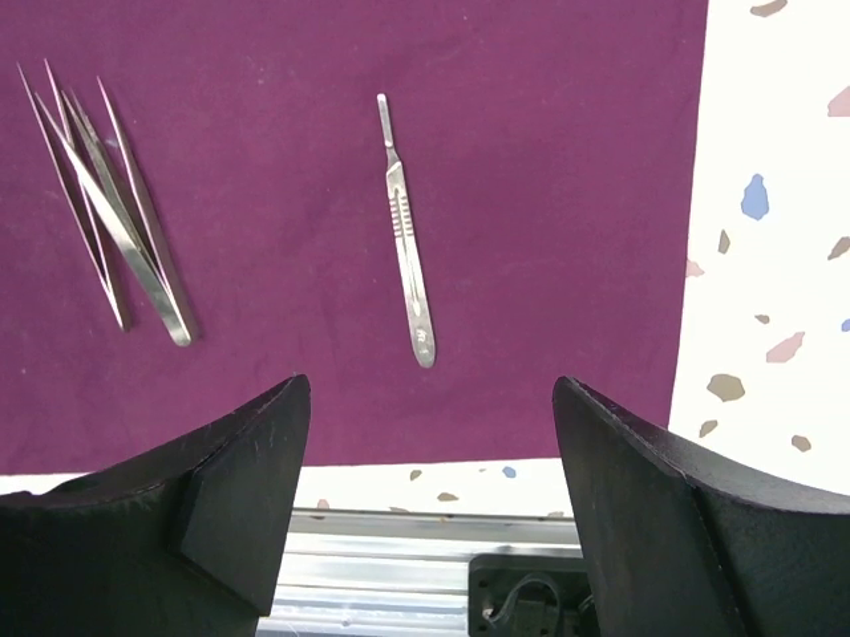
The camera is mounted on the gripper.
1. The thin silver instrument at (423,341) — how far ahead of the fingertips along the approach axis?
Roughly 9.0 centimetres.
